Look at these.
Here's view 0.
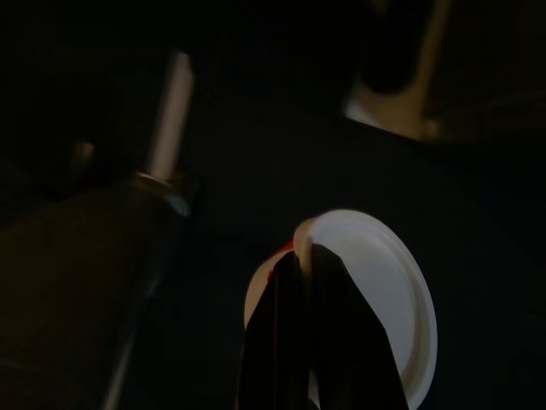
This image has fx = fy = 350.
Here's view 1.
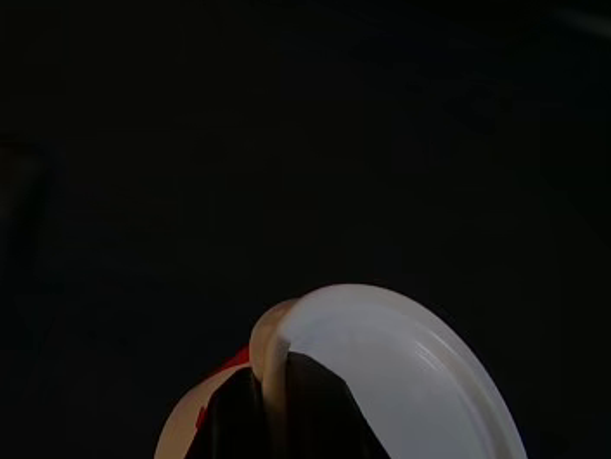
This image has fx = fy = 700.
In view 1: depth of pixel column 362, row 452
About 8.0cm.
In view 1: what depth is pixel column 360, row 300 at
About 13.6cm.
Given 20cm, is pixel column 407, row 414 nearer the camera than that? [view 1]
Yes.
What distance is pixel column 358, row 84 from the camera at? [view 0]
About 57.8cm.
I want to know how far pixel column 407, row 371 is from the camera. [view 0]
About 12.4cm.
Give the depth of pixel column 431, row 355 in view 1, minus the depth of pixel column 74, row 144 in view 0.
-39.2cm.
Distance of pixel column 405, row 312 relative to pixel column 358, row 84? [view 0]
About 51.2cm.
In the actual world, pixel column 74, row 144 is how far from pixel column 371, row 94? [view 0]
About 48.1cm.
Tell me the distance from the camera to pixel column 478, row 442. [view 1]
About 13.9cm.
